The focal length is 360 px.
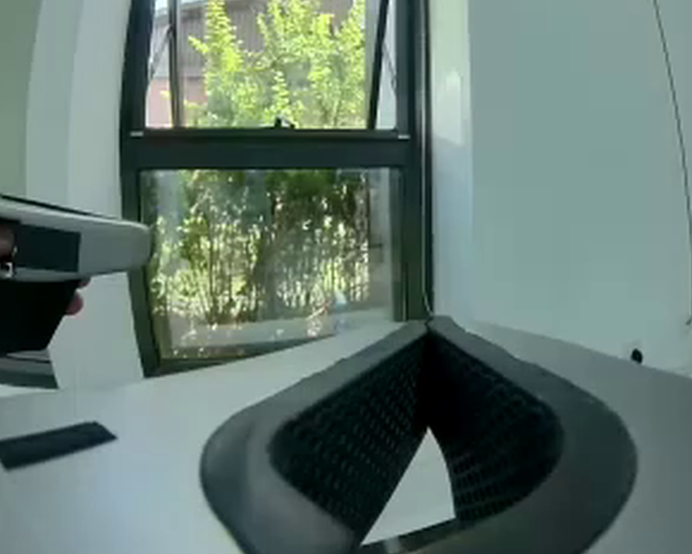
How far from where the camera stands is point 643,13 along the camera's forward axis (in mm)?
624

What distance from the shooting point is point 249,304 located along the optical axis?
3.648 feet

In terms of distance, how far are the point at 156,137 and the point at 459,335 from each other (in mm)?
933

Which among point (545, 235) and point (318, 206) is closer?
point (545, 235)

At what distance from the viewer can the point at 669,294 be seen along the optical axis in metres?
0.931

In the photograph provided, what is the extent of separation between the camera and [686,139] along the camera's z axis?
2.550ft

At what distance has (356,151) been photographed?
902 mm

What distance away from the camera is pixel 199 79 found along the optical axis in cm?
95.9

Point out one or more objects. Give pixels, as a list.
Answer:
- black-framed glass window [280,180]

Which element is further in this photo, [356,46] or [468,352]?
[356,46]

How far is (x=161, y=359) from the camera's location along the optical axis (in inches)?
43.06

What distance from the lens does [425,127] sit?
2.792 ft

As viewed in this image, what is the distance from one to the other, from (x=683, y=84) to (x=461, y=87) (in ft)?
2.823

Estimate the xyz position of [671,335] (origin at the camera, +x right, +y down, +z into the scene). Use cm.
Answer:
(108.3, 29.9, 98.9)

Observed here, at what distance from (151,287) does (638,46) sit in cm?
158.1

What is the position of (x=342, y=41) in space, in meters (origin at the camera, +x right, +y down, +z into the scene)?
(-0.041, -0.704, 0.954)

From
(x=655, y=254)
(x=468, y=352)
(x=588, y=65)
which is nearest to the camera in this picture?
(x=468, y=352)

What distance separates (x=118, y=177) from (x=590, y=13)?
4.151 ft
